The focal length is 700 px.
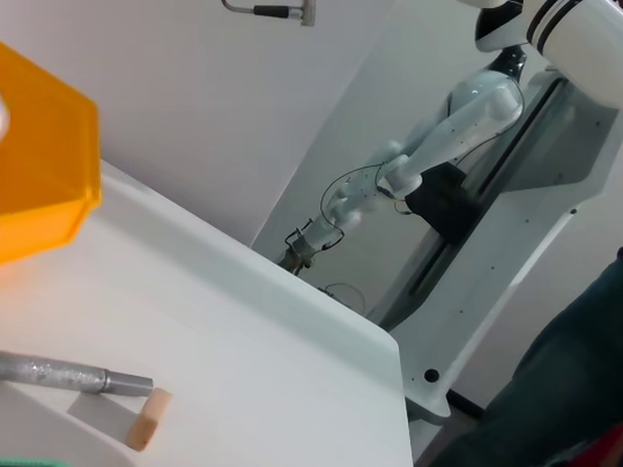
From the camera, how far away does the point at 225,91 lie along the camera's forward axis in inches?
32.77

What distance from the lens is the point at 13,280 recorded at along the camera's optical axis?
1.539 ft

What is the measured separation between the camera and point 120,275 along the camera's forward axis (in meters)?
0.563

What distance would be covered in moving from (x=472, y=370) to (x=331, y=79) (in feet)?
7.824

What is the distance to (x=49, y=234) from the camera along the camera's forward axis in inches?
18.25

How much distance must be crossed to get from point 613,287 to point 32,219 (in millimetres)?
1104

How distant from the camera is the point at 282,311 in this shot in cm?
68.9

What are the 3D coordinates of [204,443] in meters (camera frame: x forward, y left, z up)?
(0.424, 0.065, -0.127)

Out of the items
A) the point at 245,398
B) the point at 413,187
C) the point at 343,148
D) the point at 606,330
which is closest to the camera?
the point at 245,398

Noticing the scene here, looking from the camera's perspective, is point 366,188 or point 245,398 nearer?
point 245,398

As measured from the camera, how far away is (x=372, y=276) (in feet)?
8.601

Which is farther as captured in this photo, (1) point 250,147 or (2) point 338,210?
(2) point 338,210

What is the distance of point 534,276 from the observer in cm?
285.9

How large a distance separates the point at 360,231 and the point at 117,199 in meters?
1.910

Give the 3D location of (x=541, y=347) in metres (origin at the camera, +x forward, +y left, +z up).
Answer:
(1.367, -0.442, -0.220)

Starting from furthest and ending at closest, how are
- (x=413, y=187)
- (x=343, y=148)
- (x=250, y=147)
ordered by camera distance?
1. (x=343, y=148)
2. (x=413, y=187)
3. (x=250, y=147)

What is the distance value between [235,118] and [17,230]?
1.478 feet

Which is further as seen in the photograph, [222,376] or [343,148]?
[343,148]

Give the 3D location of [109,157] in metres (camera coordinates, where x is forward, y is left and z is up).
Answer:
(0.861, 0.247, 0.092)

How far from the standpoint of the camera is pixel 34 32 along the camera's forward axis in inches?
32.67

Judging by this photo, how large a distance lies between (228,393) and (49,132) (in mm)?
224

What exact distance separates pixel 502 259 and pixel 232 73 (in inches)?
55.42

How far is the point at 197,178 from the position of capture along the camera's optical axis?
33.87 inches
